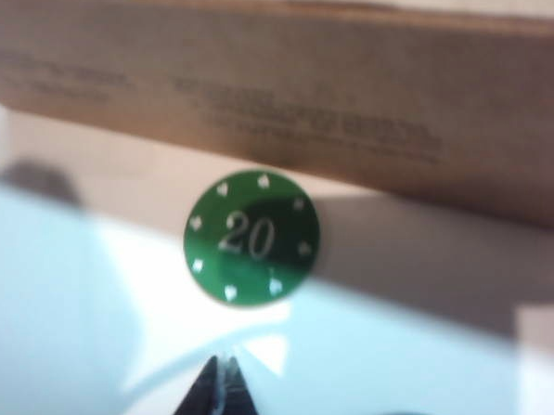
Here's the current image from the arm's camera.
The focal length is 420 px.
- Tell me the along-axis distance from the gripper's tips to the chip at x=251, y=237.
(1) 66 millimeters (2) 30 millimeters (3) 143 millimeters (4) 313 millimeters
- 2
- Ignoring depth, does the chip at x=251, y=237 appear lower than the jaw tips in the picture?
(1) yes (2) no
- 2
